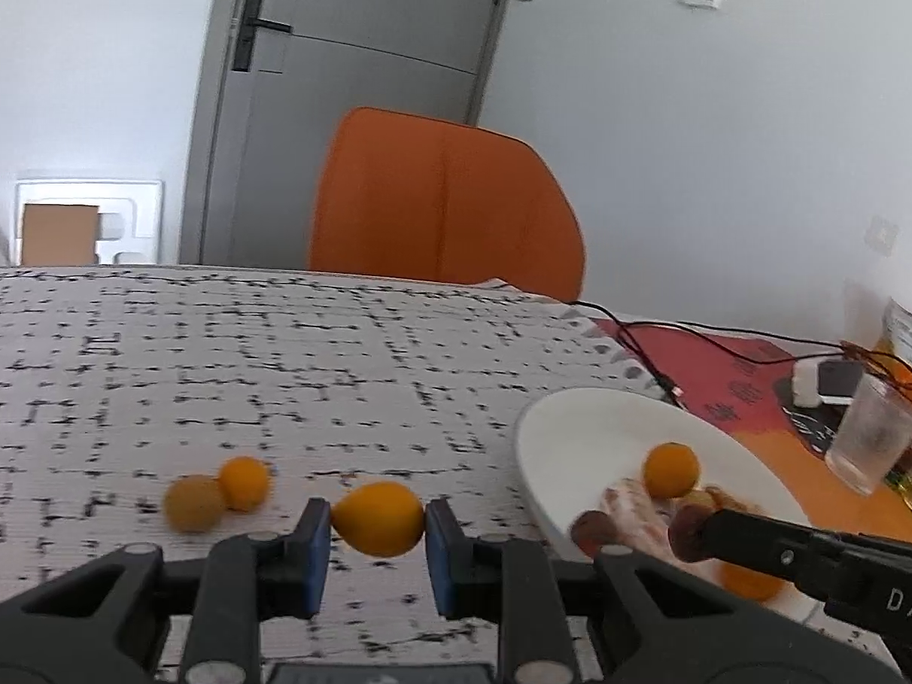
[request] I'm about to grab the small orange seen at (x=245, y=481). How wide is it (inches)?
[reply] I'd estimate 1.0 in.
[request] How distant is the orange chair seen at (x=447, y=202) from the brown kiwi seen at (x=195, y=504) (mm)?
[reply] I'd say 710 mm.
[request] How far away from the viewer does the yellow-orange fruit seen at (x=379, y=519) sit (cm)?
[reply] Around 14.3 cm.
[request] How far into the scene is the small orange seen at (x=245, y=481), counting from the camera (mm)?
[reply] Somewhere near 243 mm.
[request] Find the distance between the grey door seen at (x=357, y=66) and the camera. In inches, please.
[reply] 58.7 in from the camera.
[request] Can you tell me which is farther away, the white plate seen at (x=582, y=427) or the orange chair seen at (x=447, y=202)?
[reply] The orange chair is deeper.
